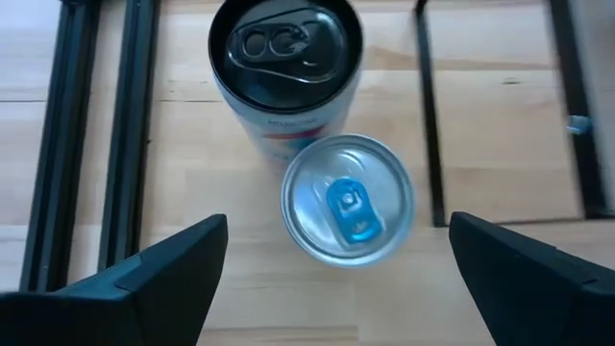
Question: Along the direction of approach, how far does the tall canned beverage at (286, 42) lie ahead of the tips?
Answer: 2.0 centimetres

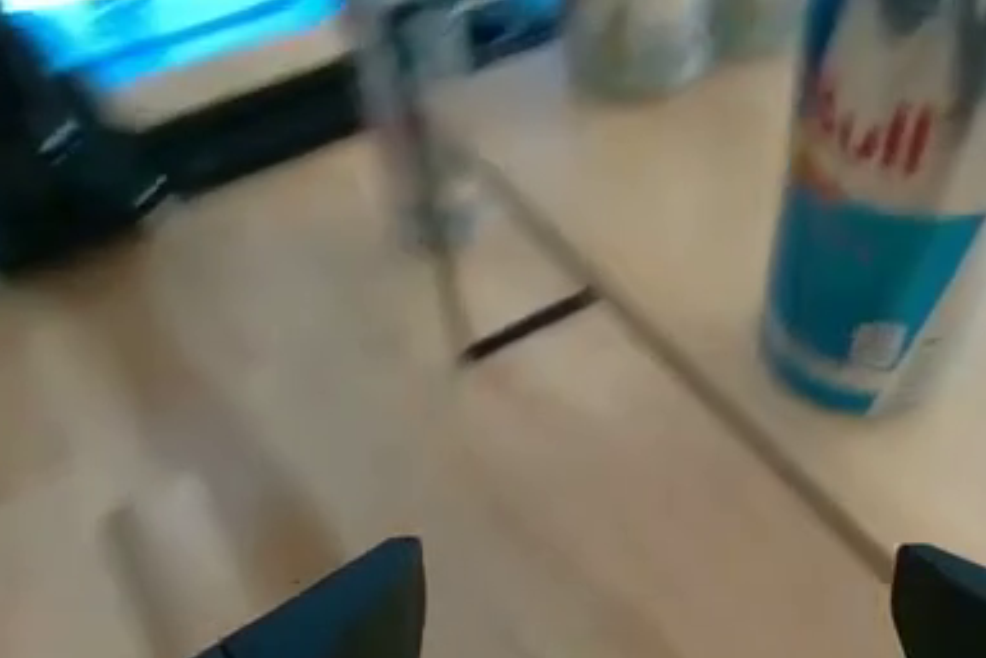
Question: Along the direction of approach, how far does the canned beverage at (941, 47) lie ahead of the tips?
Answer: 6.0 centimetres

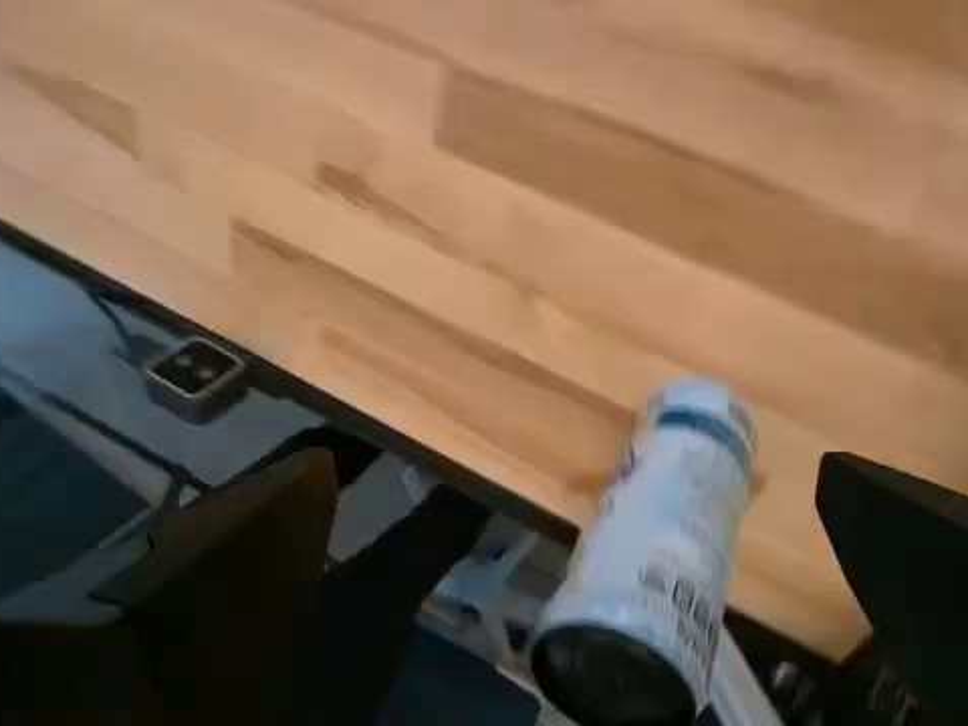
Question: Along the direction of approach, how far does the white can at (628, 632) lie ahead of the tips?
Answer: 6.2 centimetres

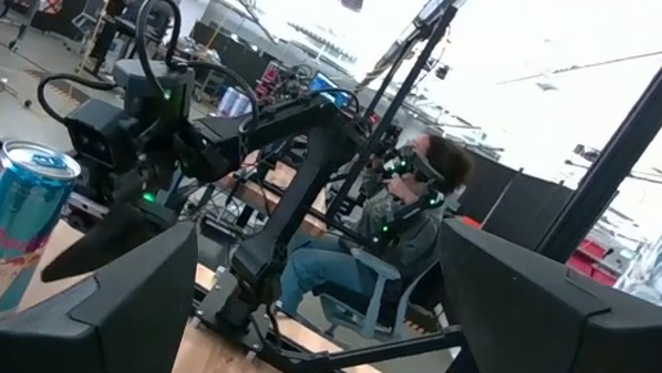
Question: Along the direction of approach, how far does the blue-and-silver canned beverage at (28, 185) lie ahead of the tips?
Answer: 15.1 centimetres

